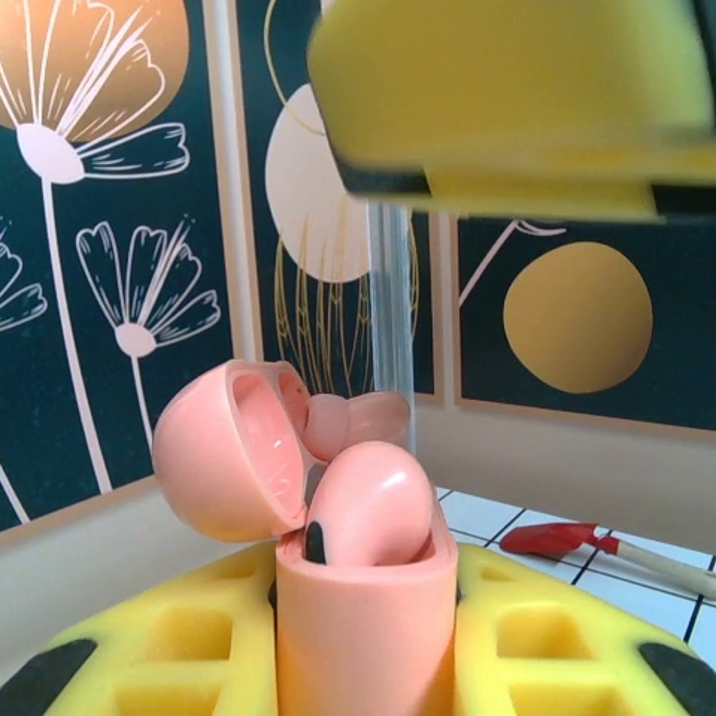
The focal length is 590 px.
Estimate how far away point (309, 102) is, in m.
0.706
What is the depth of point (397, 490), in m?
0.074
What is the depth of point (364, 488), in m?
0.073
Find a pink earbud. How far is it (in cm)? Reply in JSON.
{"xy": [372, 506], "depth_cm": 7.2}
